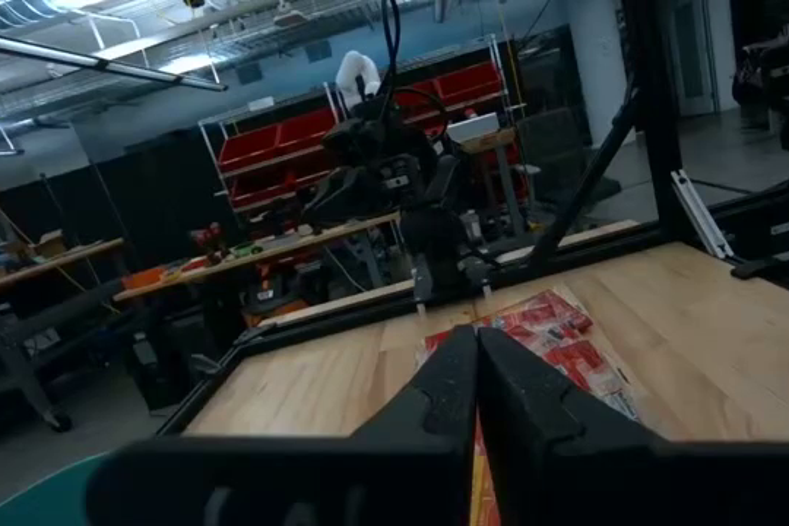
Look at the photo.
### How far forward is the bags at (544, 341), measured from the fingertips along where the gripper points? Measure in cm.
34.2

### Exercise: find the lateral displacement from the fingertips to the bags at (544, 341). Measure in cm. Use signs: + is right.
+9.7

